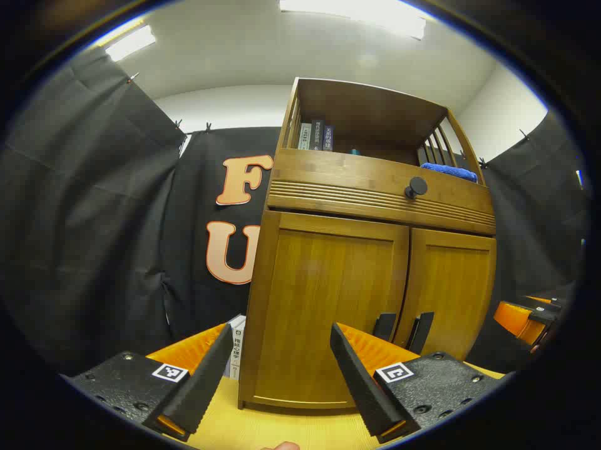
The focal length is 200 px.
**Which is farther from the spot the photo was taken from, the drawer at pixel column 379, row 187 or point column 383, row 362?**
the drawer at pixel column 379, row 187

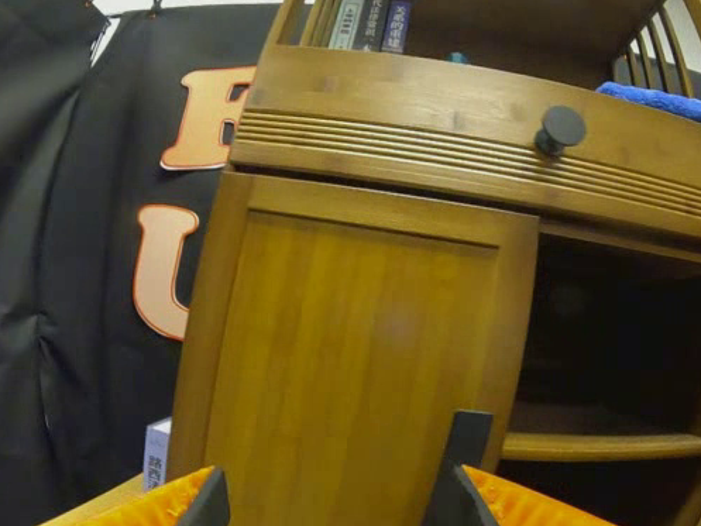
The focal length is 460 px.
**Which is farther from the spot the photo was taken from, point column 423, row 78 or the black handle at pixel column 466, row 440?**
point column 423, row 78

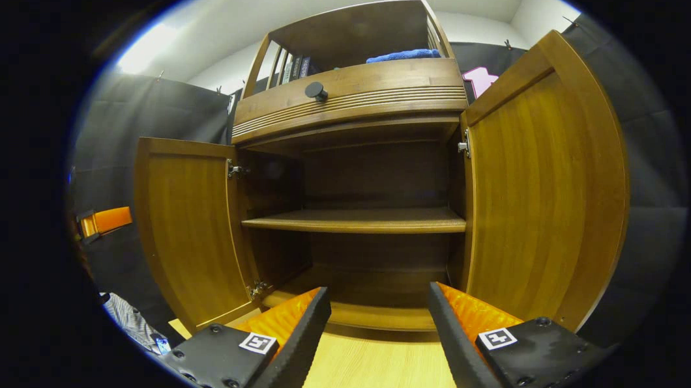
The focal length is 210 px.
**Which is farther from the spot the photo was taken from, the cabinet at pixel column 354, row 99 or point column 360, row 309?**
point column 360, row 309

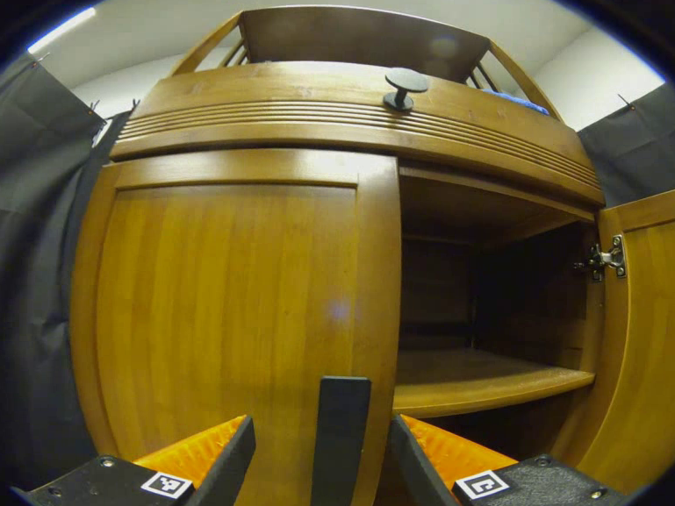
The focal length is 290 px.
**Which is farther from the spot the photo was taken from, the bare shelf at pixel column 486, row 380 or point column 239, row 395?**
the bare shelf at pixel column 486, row 380

